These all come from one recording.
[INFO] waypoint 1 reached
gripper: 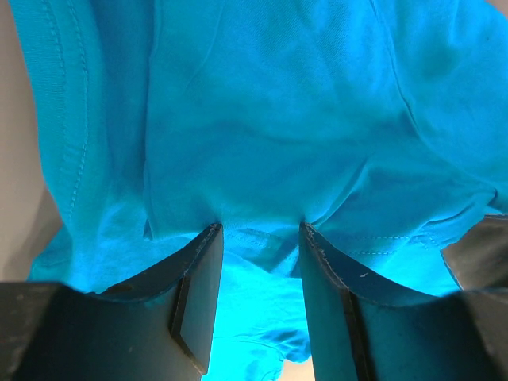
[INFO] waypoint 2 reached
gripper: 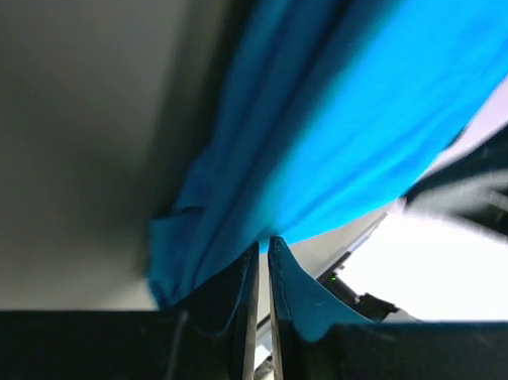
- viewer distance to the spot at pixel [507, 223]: 232 millimeters.
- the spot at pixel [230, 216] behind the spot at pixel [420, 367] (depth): 96 millimeters.
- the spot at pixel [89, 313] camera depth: 35 millimeters.
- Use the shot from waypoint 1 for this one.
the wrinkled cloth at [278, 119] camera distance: 155 millimeters.
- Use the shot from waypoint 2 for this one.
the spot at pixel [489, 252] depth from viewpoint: 795 millimeters.
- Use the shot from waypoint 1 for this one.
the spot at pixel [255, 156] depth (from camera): 159 millimeters.
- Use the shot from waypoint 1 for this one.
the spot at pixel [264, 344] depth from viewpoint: 299 millimeters.
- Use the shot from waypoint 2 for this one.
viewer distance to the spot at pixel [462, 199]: 211 millimeters.
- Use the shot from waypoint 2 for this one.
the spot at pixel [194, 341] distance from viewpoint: 40 millimeters.
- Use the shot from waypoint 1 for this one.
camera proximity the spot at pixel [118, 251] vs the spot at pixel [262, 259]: The spot at pixel [118, 251].
